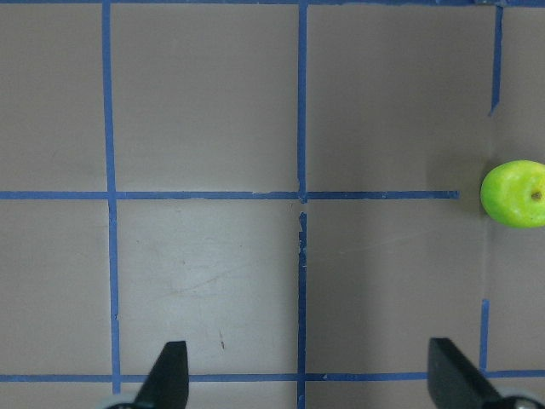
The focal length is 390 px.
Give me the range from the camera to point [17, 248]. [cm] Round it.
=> 50 cm
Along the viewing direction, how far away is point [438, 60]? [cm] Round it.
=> 49 cm
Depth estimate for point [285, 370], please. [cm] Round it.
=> 52 cm
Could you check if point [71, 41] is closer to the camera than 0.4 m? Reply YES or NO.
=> NO
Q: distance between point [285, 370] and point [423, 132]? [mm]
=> 352 mm
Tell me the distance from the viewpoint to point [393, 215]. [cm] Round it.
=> 50 cm
